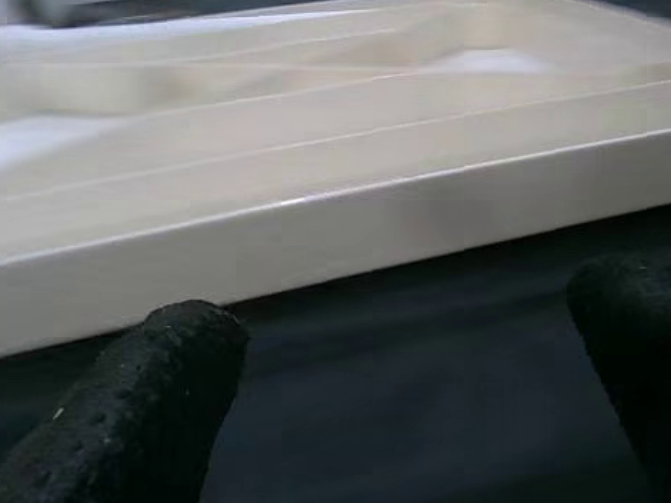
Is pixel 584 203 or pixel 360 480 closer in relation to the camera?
pixel 360 480

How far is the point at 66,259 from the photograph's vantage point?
0.166 metres

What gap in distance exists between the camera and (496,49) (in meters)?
0.378

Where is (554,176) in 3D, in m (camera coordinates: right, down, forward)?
(0.073, -0.025, 0.189)

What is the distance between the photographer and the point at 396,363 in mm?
179

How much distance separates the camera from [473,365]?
0.176m

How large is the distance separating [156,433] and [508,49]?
368 millimetres

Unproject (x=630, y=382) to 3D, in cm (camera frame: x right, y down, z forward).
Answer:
(4.2, 1.9, 8.0)

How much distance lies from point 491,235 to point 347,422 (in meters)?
0.082

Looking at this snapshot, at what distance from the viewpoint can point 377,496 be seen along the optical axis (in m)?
0.150

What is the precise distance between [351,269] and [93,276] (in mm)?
78

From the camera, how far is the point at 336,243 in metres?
0.187

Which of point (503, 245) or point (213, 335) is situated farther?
point (503, 245)

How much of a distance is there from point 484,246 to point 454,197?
3.6cm

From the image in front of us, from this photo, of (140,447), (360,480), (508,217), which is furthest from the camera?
(508,217)

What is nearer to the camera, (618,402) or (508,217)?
(618,402)

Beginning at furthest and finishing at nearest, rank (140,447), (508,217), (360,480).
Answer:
(508,217) > (360,480) > (140,447)

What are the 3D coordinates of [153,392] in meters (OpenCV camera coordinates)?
(-0.022, 0.017, 0.071)

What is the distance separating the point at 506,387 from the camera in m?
0.169

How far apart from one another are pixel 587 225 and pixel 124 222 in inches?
6.48

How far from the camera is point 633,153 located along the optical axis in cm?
19.2

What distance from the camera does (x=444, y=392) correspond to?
0.171 m
